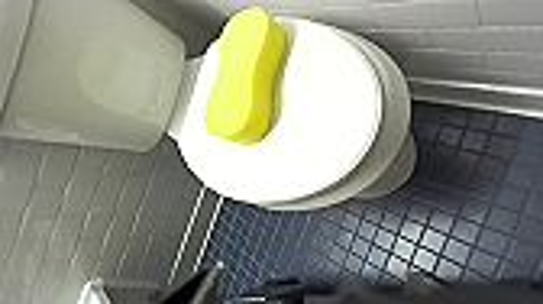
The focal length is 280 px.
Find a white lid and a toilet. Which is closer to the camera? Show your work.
White lid: pixel (276, 169), depth ≈ 48.2 cm
Toilet: pixel (105, 88), depth ≈ 63.9 cm
Comparison: 48.2 < 63.9
Closer: white lid
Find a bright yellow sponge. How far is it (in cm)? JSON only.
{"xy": [237, 118], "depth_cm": 47.7}
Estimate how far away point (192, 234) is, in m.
1.174
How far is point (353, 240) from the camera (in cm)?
79.9
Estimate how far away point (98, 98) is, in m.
0.637
